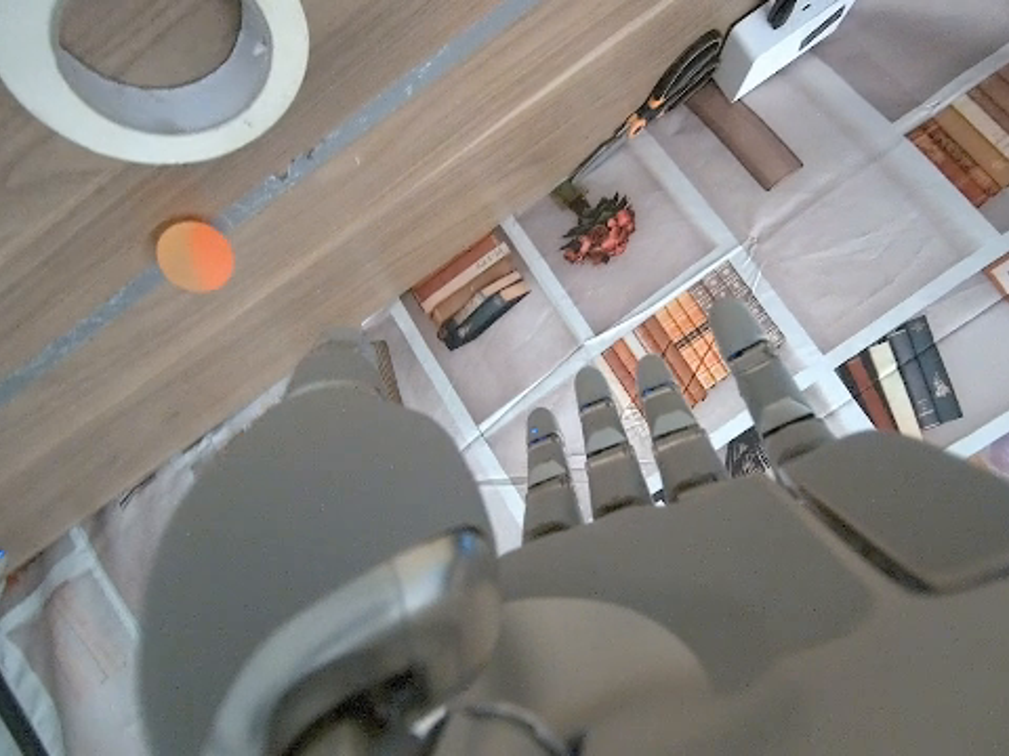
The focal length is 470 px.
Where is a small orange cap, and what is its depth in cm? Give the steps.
Pixel: (196, 255)
Edge pixels: (195, 221), (195, 290)
Apparent size = 290 - 221 = 69 px
Physical size: about 4.7 cm
Depth = focal length * physical size / apparent size = 470 * 4.7 / 69 = 32.0 cm
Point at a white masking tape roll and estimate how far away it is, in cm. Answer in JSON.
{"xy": [167, 124], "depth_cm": 22.9}
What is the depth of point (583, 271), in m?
0.541
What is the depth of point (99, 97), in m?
0.209
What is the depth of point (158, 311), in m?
0.355
